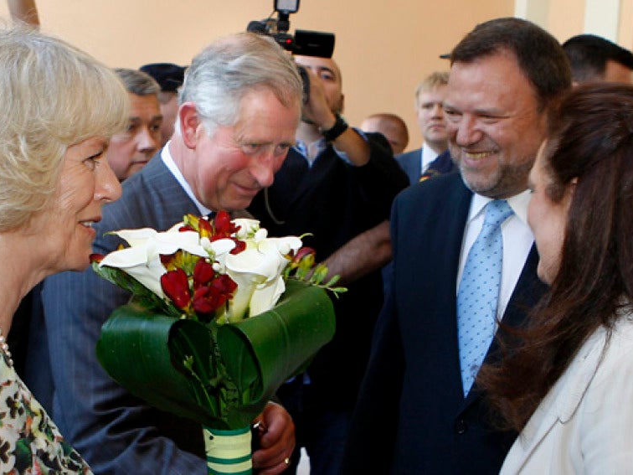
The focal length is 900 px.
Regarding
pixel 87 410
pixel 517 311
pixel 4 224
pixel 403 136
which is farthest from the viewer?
pixel 403 136

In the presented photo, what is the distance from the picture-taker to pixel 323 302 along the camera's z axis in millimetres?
1604

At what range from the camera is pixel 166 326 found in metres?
1.40

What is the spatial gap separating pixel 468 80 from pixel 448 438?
0.95 meters

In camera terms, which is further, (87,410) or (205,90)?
(205,90)

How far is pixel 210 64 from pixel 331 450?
1.58m

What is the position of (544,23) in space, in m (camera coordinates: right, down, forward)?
(1.73, -1.62, 6.92)

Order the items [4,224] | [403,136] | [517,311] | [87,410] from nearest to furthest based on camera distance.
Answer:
[4,224], [87,410], [517,311], [403,136]

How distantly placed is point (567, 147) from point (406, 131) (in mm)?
5313

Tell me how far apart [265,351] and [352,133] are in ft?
6.32

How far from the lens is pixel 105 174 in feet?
5.27

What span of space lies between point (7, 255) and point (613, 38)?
515cm

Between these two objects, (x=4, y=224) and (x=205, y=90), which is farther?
(x=205, y=90)

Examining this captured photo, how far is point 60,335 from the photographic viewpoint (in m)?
1.86

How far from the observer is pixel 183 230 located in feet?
5.11

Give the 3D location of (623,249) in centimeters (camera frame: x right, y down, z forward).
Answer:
(52, 2, 155)

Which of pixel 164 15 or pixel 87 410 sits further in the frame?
pixel 164 15

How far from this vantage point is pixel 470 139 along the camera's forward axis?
2.42 m

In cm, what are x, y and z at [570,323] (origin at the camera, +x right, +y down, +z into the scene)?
(45, 15, 161)

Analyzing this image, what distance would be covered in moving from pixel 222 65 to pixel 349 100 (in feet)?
18.4

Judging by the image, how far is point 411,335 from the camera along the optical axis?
7.83 feet

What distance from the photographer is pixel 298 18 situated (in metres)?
7.50

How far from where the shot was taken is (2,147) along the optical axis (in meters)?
1.38
